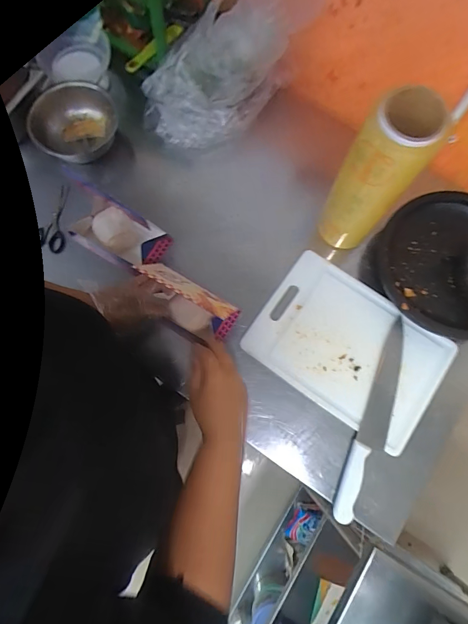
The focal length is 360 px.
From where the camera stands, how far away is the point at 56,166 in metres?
0.716

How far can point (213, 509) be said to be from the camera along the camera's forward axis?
0.429 metres

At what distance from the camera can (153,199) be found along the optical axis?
763 millimetres

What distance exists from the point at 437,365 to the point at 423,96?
1.509 ft

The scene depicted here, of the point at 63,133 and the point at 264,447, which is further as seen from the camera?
the point at 63,133

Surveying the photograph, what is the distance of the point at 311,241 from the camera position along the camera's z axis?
766mm

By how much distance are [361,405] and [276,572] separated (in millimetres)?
938

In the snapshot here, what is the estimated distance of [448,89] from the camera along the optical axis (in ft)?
2.296

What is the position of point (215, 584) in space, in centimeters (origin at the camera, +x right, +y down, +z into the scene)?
(-1.9, 28.3, 38.0)

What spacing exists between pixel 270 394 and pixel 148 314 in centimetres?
26.8

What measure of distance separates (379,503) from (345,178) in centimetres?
56.0

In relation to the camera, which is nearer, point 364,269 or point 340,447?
point 340,447

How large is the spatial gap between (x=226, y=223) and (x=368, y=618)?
2.491 ft

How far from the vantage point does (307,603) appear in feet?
3.020

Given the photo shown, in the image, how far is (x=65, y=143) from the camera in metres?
0.740

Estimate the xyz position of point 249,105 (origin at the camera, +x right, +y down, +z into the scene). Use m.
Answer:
(0.033, -0.438, 0.767)

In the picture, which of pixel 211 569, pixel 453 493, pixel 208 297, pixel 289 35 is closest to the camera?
pixel 211 569

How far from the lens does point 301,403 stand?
67.3 centimetres

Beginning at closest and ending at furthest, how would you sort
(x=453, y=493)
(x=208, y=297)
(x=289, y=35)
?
(x=208, y=297) → (x=289, y=35) → (x=453, y=493)

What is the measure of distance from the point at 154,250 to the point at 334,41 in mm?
496

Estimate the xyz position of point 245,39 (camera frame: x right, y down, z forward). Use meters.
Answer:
(0.021, -0.490, 0.649)

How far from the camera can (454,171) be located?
2.588 feet

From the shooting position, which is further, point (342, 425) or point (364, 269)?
point (364, 269)
